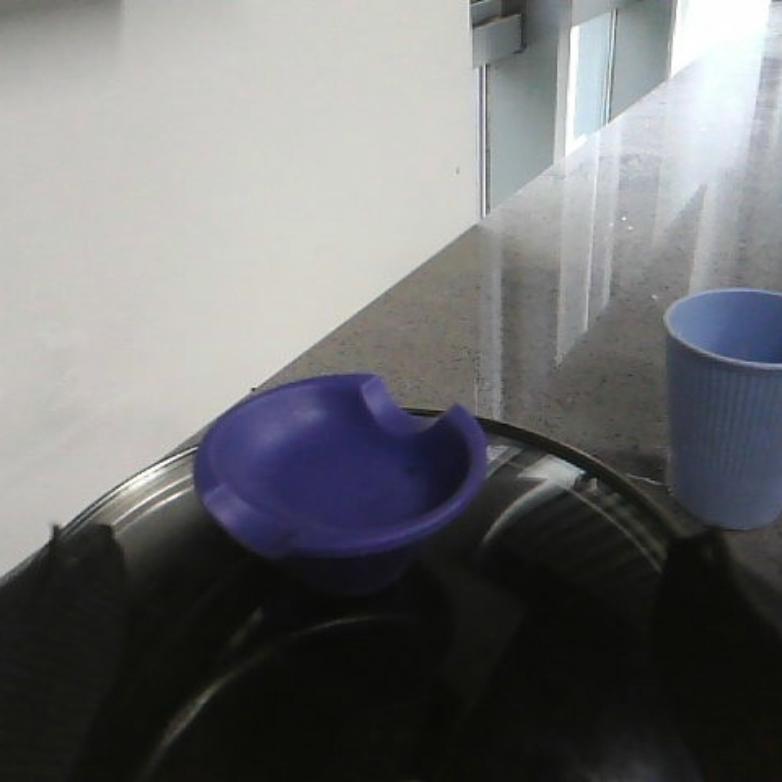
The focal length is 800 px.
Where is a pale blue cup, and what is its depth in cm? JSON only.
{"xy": [758, 378], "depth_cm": 36.6}
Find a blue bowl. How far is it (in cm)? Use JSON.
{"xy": [331, 481], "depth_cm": 18.0}
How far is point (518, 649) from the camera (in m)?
0.208
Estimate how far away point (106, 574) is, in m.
0.105
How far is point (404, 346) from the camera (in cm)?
61.4
